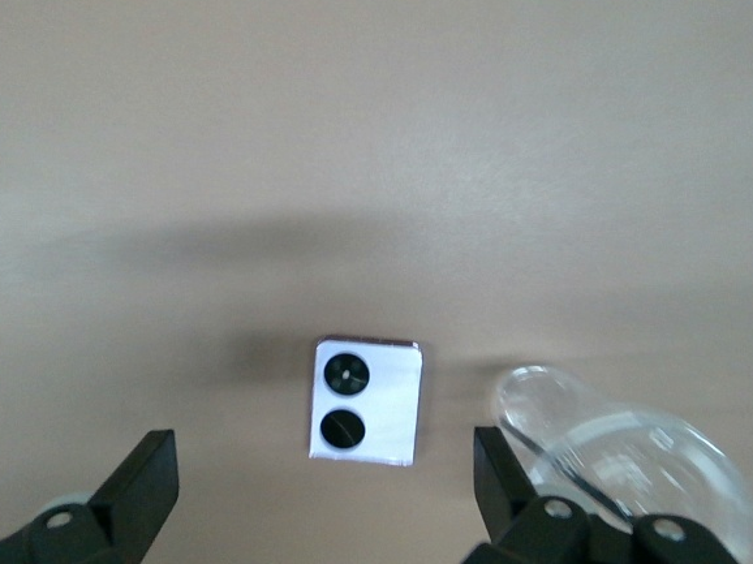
<question>Please work out how wide the phone is.</question>
<answer>Approx. 7.5 centimeters.</answer>
<question>Distance of the phone from the lens?</question>
<answer>Approx. 35.6 centimeters.</answer>
